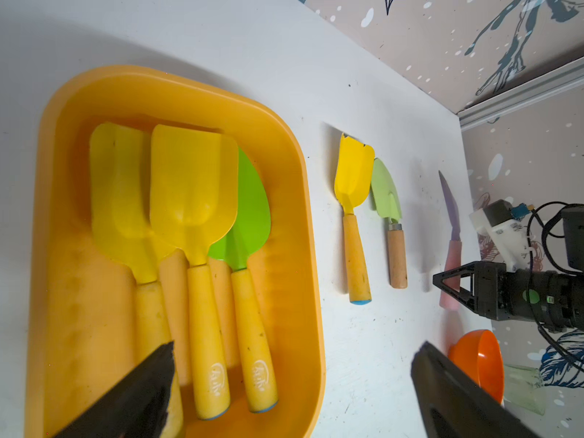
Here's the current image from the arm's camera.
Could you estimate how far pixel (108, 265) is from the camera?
Roughly 17.5 cm from the viewpoint.

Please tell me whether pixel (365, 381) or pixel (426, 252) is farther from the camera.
Pixel (426, 252) is farther.

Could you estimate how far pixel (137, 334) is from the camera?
Its depth is about 17.3 cm.

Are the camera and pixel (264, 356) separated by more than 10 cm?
Yes

